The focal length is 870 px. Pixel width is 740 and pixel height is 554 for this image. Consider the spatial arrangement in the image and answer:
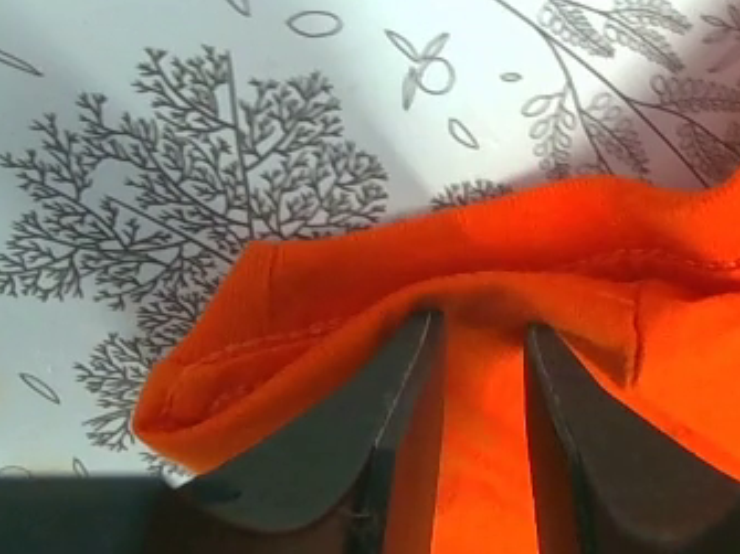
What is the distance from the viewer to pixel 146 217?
13.7cm

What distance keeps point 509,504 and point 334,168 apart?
76 mm

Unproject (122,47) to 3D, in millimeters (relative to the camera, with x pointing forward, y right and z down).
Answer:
(124, -34, -32)

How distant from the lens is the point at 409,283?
14.5 cm

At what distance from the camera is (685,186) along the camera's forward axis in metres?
0.15

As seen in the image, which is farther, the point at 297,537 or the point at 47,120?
the point at 47,120

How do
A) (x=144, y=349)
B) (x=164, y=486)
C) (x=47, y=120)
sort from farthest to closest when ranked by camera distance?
1. (x=144, y=349)
2. (x=47, y=120)
3. (x=164, y=486)

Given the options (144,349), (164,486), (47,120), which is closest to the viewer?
(164,486)

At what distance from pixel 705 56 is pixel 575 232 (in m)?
0.04

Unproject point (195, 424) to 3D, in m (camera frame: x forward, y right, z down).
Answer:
(0.146, -0.028, 0.024)

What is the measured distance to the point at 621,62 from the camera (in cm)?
13.5

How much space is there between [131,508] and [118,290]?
4.41 inches

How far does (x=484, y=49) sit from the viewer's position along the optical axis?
13.1 centimetres

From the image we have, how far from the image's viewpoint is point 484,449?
0.529 ft

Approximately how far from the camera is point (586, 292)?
14.1 cm

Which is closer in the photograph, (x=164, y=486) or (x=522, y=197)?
(x=164, y=486)

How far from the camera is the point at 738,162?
148 mm

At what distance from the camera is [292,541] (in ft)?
0.14

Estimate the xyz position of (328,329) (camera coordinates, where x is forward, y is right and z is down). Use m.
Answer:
(0.144, -0.006, 0.008)

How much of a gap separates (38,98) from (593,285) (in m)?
0.09

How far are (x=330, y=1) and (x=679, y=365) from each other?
82 millimetres

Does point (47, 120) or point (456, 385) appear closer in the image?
point (47, 120)

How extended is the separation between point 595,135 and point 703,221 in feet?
0.07
